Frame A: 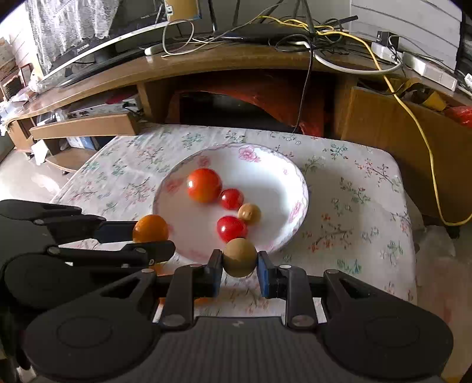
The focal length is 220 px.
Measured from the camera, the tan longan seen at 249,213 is 23.4 centimeters away.
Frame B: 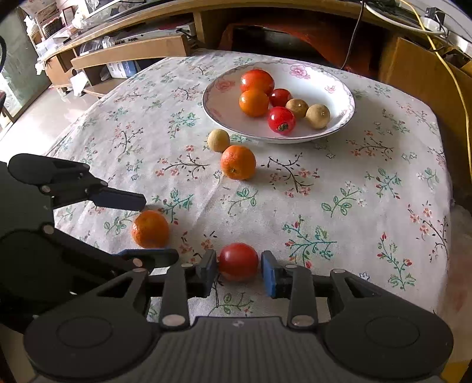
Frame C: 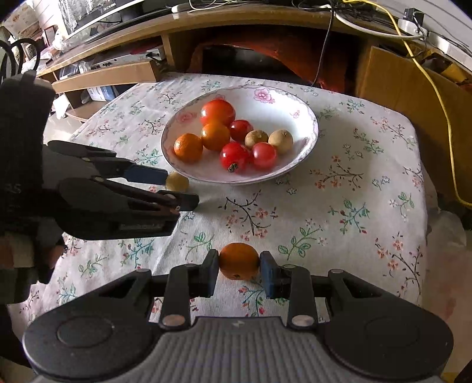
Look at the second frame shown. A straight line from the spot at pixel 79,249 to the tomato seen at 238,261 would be 9.8 centimeters long.
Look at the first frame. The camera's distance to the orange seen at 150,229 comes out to 17.5 centimeters.
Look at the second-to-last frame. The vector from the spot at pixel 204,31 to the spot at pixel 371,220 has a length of 50.2 centimeters.
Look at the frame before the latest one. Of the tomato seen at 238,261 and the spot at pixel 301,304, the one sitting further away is the tomato seen at 238,261.
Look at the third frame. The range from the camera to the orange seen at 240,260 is 13.7 centimeters.
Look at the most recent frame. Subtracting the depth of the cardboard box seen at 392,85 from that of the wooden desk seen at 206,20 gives 4.2 centimeters.
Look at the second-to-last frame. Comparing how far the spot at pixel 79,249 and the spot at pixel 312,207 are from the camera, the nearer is the spot at pixel 79,249.
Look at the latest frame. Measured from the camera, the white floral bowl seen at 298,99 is 25.4 centimeters away.
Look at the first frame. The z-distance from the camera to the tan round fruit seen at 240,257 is 13.5 centimeters.
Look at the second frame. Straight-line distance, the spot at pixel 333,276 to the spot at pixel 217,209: 13.3 centimeters.
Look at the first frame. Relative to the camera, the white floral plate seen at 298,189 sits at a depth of 25.0 centimeters.
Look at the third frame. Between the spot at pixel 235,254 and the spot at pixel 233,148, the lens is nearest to the spot at pixel 235,254.
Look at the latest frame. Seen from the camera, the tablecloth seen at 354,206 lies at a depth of 19.8 centimeters.
